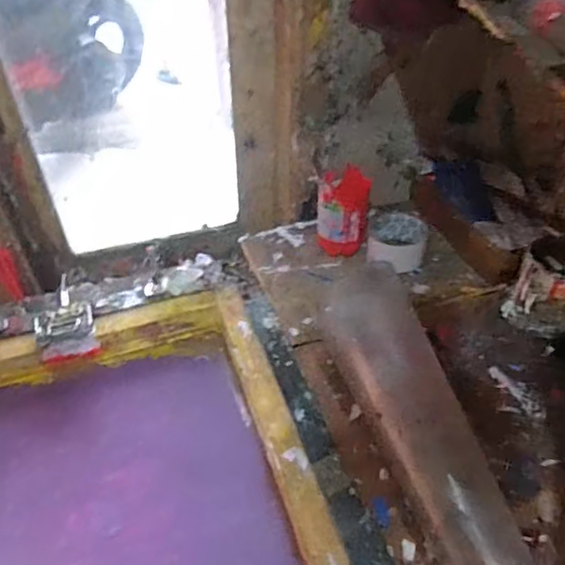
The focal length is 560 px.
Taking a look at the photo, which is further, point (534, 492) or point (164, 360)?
point (164, 360)

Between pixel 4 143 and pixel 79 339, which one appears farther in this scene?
pixel 4 143

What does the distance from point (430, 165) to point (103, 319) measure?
51.8cm

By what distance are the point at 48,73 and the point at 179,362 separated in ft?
5.163

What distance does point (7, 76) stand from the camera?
0.707m

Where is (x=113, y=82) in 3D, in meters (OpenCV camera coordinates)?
(-0.620, -0.731, 2.111)

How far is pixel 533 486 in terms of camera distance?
549mm

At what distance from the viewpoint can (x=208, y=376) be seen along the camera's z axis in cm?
65.5

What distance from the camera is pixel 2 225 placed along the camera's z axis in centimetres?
74.4

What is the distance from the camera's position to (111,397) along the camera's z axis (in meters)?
0.630

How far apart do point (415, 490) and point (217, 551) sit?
0.197 m

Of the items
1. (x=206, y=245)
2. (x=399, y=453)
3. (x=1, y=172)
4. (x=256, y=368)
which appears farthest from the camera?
(x=206, y=245)

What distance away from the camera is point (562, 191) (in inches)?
28.72

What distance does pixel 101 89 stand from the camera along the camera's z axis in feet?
6.818

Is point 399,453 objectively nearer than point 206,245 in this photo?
Yes

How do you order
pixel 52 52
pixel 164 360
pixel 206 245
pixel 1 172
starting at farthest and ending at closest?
1. pixel 52 52
2. pixel 206 245
3. pixel 1 172
4. pixel 164 360

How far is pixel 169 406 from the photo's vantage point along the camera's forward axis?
0.622 metres

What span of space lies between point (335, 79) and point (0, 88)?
0.424 metres

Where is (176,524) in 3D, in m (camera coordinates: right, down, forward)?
(-0.102, 0.235, 0.530)

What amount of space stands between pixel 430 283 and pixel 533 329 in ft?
0.476

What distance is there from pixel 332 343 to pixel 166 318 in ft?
0.690

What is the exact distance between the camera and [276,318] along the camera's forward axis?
0.728m

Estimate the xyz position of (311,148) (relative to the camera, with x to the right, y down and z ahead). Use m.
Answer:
(0.044, -0.193, 0.814)
